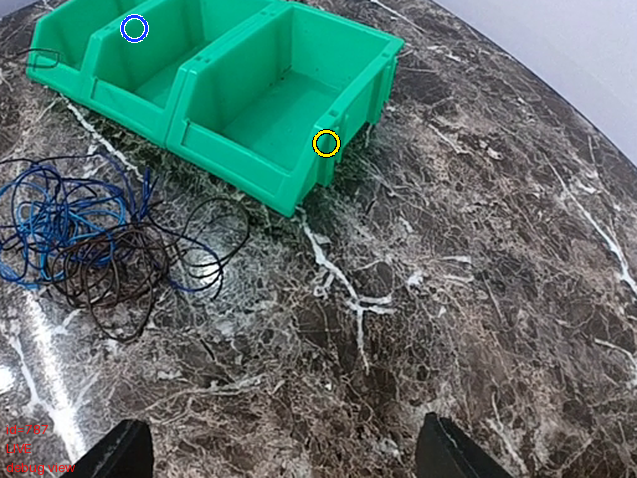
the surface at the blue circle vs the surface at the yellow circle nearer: The surface at the yellow circle.
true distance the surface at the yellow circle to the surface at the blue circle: 0.232 metres.
